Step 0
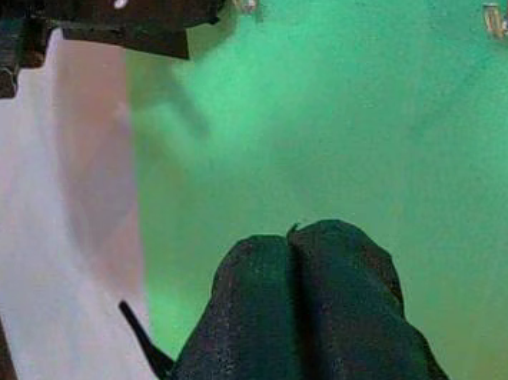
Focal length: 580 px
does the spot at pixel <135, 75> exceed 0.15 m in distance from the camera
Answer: Yep.
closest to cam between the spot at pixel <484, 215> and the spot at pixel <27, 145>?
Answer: spot at pixel <484, 215>
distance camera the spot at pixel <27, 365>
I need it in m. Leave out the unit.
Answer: 0.689
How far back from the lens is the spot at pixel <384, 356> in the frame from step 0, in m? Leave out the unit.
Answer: 0.064
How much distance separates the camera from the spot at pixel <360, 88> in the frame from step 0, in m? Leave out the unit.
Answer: 0.215
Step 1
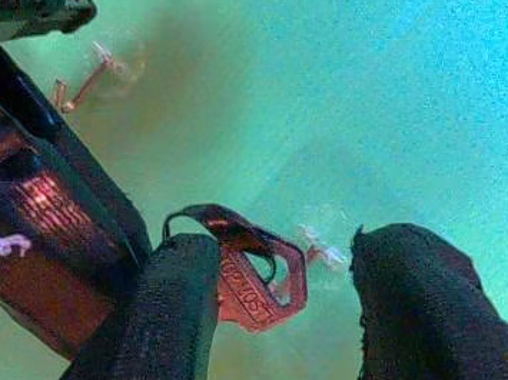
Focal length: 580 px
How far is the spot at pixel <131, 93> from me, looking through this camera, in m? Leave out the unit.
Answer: 0.208
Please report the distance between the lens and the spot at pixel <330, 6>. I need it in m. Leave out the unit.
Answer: 0.185
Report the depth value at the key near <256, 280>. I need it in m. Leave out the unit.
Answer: 0.116
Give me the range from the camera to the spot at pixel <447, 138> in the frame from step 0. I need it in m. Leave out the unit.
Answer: 0.197
